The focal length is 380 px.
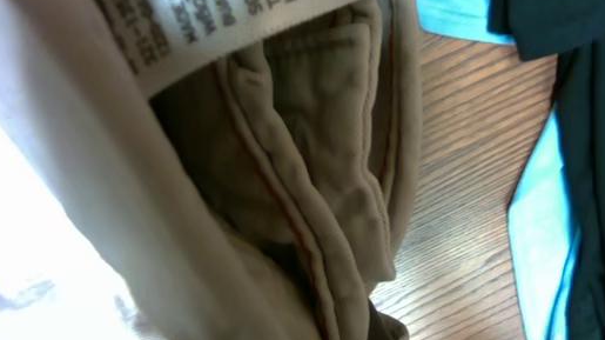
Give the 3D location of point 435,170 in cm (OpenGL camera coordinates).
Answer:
(10.0, 0.0, -28.2)

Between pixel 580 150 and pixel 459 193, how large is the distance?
87mm

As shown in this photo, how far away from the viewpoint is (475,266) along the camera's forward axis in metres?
0.30

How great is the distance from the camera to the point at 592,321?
0.949 feet

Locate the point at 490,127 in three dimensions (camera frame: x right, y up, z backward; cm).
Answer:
(13.6, 3.1, -26.7)

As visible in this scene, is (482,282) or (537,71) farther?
(482,282)

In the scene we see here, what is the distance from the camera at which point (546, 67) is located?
0.25 metres

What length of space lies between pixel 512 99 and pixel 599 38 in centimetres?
6.1

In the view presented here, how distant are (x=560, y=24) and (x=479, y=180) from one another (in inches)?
4.52

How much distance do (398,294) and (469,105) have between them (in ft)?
0.54

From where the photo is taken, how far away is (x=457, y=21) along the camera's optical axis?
247 mm

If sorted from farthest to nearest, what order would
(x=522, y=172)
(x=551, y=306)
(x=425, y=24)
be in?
(x=551, y=306) > (x=522, y=172) > (x=425, y=24)

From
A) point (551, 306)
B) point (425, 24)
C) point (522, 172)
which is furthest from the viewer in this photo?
point (551, 306)

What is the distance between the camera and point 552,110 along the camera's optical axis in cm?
25.6

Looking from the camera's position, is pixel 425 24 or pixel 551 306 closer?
pixel 425 24

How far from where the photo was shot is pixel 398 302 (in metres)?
0.32

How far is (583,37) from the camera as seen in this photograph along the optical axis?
0.23m

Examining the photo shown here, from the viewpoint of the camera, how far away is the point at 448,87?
0.26 metres

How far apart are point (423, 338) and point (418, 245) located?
0.307ft

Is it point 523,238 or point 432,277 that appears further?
point 432,277

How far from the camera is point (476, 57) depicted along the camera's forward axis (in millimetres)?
255

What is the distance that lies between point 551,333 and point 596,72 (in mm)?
214

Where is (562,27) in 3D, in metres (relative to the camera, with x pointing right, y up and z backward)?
(0.159, 0.087, -0.224)
